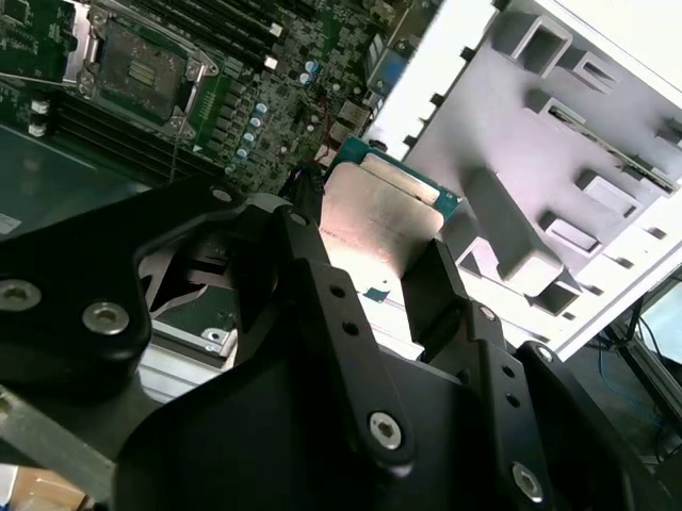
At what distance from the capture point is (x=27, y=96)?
332mm

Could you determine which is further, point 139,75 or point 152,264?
point 139,75

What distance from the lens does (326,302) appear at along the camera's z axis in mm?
84

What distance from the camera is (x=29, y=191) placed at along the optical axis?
0.300m

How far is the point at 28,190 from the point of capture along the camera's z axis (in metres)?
0.299

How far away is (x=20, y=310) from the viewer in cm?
6.1

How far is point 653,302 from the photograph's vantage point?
1309 mm

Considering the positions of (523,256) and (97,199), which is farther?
(97,199)

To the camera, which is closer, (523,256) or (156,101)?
(523,256)

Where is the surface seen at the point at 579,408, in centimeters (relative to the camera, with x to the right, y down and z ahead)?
(5.6, 3.7, 9.9)

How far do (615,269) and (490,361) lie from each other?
413 millimetres

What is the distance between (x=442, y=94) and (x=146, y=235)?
0.310 meters

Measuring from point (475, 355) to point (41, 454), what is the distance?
8.6 cm

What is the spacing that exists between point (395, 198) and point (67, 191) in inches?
11.32

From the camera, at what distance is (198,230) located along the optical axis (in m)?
0.100

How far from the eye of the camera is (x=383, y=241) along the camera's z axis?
153mm

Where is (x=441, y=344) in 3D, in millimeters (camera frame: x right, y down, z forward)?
(30, 27, 125)

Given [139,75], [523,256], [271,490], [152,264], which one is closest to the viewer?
[271,490]

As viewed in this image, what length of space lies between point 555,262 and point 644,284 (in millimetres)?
263

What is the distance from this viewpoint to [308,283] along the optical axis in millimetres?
88

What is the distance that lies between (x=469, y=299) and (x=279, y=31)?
24.1 centimetres

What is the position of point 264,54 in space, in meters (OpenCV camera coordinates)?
(-0.054, -0.143, 0.303)

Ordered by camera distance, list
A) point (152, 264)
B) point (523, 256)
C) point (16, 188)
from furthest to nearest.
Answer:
point (16, 188) > point (523, 256) > point (152, 264)
